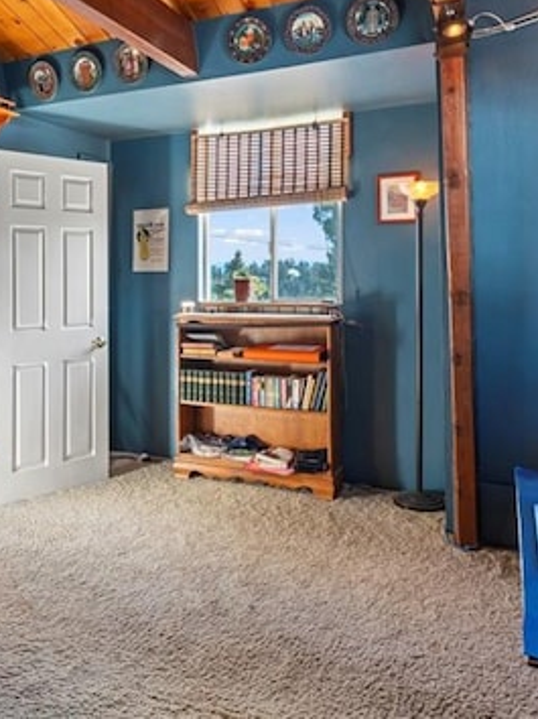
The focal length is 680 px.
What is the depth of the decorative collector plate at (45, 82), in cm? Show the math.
Edge pixels: (43, 58), (43, 101)
True span: about 25.2 cm
Span in pixels = 101 - 58 = 43 px
Distance = focal length * true span / span in pixels = 680 * 25.2 / 43 = 398.5 cm
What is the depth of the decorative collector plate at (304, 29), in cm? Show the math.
Edge pixels: (307, 4), (307, 54)
True span: about 24.3 cm
Span in pixels = 54 - 4 = 50 px
Distance = focal length * true span / span in pixels = 680 * 24.3 / 50 = 330.5 cm
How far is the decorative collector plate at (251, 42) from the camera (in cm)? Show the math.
Edge pixels: (249, 13), (249, 64)
True span: about 25.5 cm
Span in pixels = 64 - 13 = 51 px
Distance = focal length * true span / span in pixels = 680 * 25.5 / 51 = 340.0 cm
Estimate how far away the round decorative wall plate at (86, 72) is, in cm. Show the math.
Edge pixels: (86, 47), (86, 92)
True span: about 25.3 cm
Span in pixels = 92 - 47 = 45 px
Distance = focal length * true span / span in pixels = 680 * 25.3 / 45 = 382.3 cm
